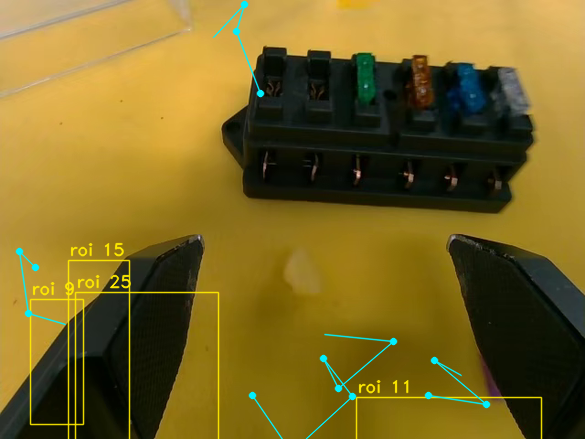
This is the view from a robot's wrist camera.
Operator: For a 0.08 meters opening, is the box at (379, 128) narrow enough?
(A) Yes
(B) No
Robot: A
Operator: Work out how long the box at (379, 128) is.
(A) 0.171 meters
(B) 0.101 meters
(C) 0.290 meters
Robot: B
